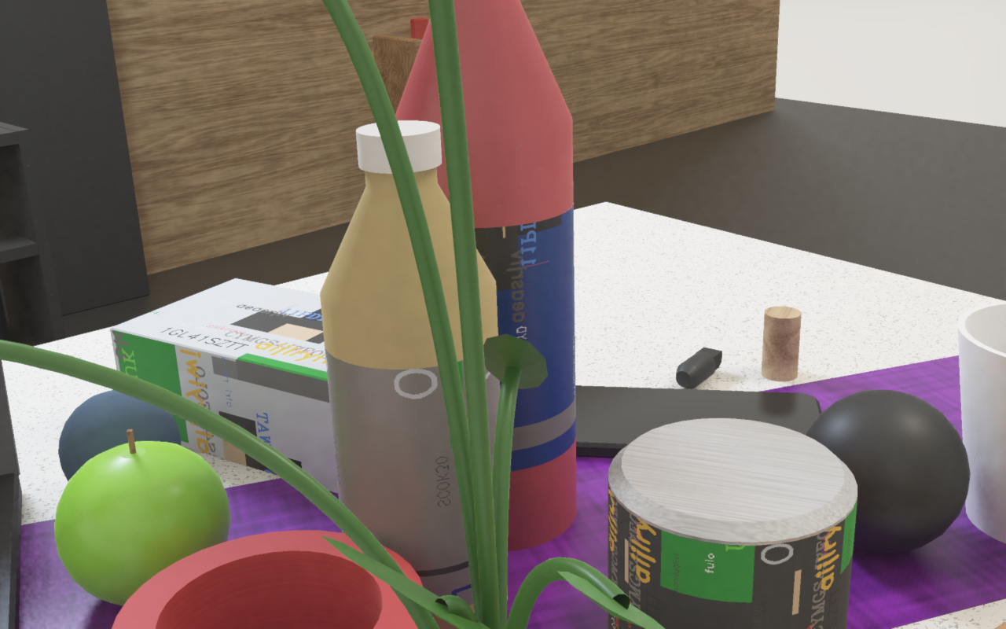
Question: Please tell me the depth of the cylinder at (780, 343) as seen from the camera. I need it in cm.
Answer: It's 65.6 cm away.

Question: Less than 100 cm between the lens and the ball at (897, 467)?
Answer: Yes

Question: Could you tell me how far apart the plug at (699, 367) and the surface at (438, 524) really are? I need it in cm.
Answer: Around 27.7 cm, point to point.

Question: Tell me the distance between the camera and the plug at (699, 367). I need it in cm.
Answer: Estimated at 65.3 cm.

